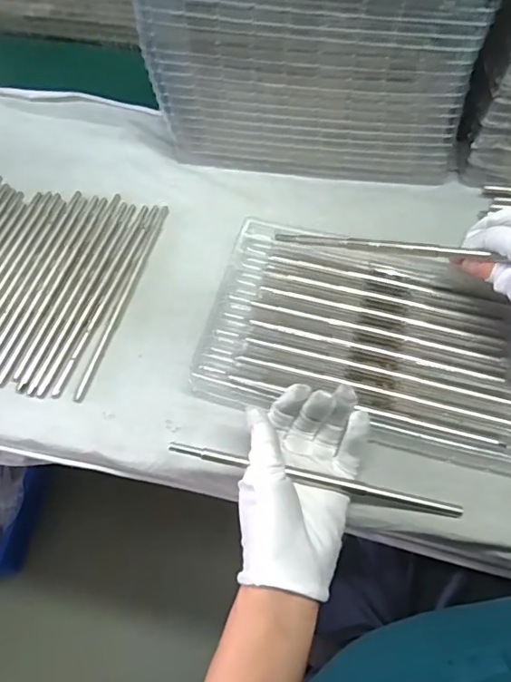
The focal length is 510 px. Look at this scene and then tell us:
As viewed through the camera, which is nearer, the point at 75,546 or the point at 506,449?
the point at 506,449

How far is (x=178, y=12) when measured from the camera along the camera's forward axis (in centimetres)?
40.4

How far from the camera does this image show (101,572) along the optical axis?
0.994m

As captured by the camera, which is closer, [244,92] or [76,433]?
[76,433]

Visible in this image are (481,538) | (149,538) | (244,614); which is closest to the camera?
(244,614)

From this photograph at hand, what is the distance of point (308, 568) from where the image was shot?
0.319 meters

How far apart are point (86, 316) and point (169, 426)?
132 millimetres

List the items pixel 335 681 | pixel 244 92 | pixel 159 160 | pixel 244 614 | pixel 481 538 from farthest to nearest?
pixel 159 160 → pixel 244 92 → pixel 481 538 → pixel 244 614 → pixel 335 681

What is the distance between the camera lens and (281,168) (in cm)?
52.5

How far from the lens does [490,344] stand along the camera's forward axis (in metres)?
0.412

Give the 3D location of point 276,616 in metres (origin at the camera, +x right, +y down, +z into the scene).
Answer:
(0.013, 0.173, 0.317)

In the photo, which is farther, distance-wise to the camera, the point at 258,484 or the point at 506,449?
the point at 506,449

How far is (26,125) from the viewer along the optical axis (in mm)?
568

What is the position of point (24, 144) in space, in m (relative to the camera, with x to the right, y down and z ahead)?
(-0.254, -0.216, 0.556)

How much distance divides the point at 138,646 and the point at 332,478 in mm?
811

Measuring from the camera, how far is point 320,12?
0.384 metres

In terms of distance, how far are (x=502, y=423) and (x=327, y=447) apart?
5.30 inches

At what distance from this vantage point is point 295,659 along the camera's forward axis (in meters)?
0.318

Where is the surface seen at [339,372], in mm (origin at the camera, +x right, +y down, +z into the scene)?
(67, 25, 404)

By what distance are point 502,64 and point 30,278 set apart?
1.477 ft

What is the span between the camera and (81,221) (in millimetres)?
507

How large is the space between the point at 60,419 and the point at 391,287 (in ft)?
0.987

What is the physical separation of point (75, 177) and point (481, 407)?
1.477 feet
